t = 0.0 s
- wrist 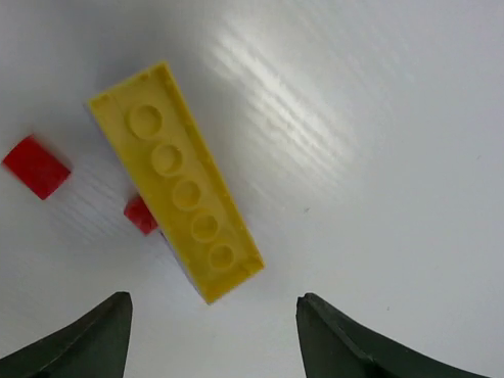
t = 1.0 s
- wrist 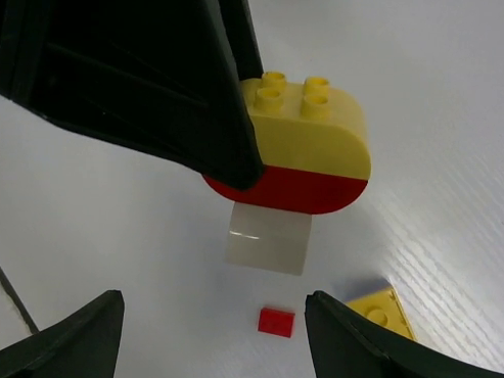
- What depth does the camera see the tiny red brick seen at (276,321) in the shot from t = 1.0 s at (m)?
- 0.283 m.
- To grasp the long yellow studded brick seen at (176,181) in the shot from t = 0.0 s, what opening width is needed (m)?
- 0.031 m.
